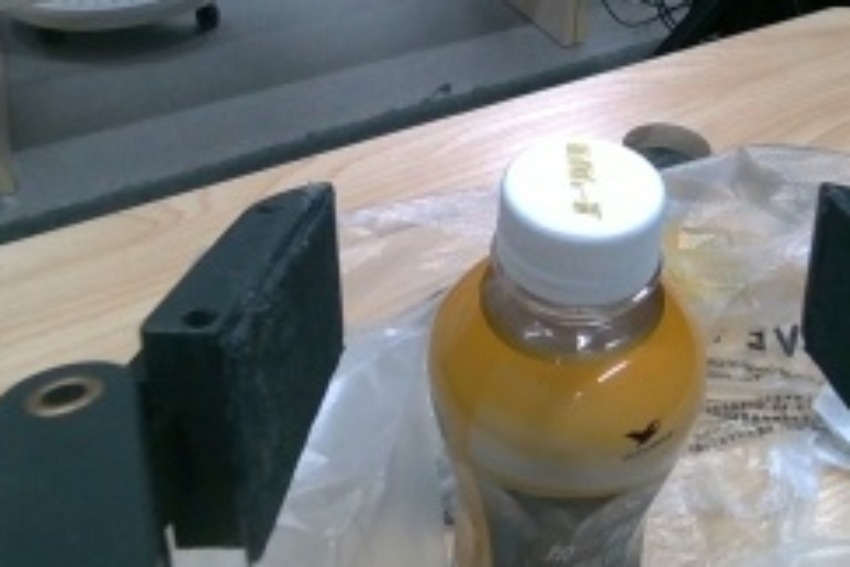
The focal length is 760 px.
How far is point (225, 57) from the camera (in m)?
1.684
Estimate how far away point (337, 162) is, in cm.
41.4
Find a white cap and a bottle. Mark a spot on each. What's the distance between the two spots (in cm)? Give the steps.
White cap: pixel (578, 236), depth ≈ 12.5 cm
Bottle: pixel (561, 351), depth ≈ 13.9 cm
Gap in the image plane ≈ 2.2 cm
Depth gap = 13.9 − 12.5 = 1.4 cm
Distance = √(gap in the image plane² + depth gap²) = √(2.2² + 1.4²) = 2.6 cm
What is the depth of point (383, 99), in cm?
157.6
